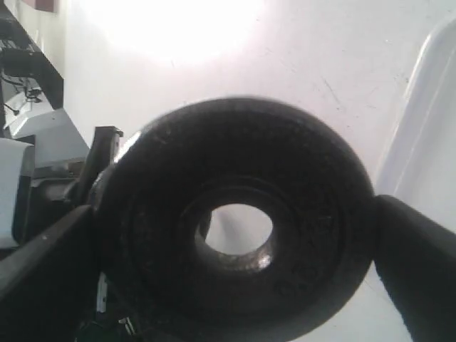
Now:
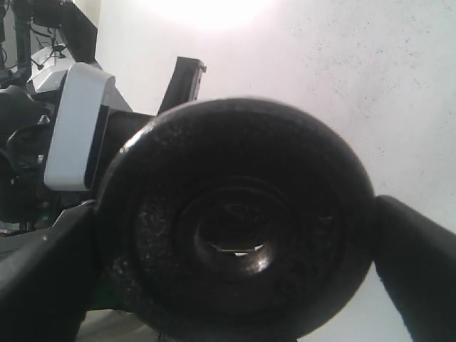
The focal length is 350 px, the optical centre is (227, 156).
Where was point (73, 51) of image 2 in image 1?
[47, 96]
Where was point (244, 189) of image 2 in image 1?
moved
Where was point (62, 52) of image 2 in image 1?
[38, 96]
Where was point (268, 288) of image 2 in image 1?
moved
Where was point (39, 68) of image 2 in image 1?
[15, 113]
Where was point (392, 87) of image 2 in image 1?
hidden
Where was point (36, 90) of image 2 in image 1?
[13, 137]
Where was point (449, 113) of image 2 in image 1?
hidden
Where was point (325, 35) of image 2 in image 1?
hidden
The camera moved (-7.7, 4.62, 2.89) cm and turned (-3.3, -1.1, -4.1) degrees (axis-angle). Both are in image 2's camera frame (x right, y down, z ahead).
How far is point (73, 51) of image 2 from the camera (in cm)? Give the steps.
In image 1: (47, 96)
Lens distortion: small
With the camera's turn undone = (47, 96) rotated by (3.3, 1.1, 4.1) degrees = (59, 63)
Parallax in x = 59 - 73 = -14 px
Pixels from centre = 59 - 227 = -168 px
Depth = (focal length × move right - pixels from centre × move ahead) / parallax = (350 × (-7.7) - (-168) × 2.89) / (-14) = (-2695 - (-485.52)) / (-14) = -2209.48 / (-14) = 157.8 cm
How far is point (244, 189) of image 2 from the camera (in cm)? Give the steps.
In image 1: it moved, so can't triangulate
Depth ≈ 10.0 cm
